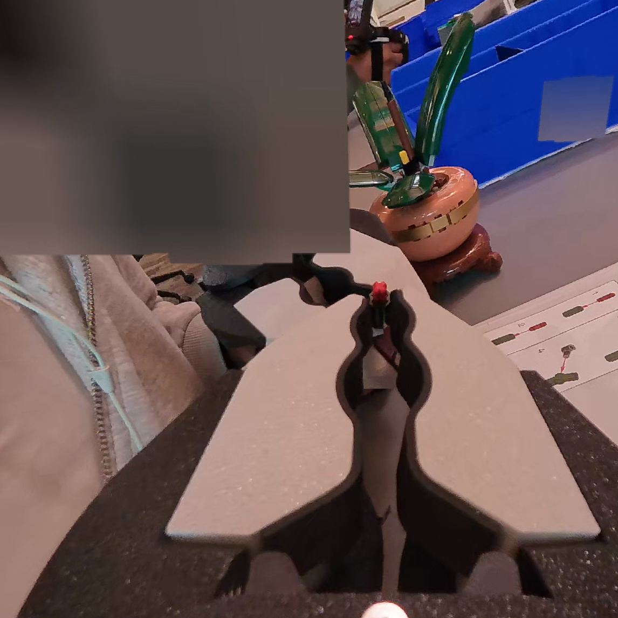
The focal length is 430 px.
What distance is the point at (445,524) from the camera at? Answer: About 6.4 cm.
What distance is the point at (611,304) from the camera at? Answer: About 22.8 cm.
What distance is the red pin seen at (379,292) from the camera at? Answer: About 13.0 cm.
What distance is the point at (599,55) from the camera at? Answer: About 36.0 cm.
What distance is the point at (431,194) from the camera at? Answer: About 28.8 cm.
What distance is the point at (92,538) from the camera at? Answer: About 6.7 cm.
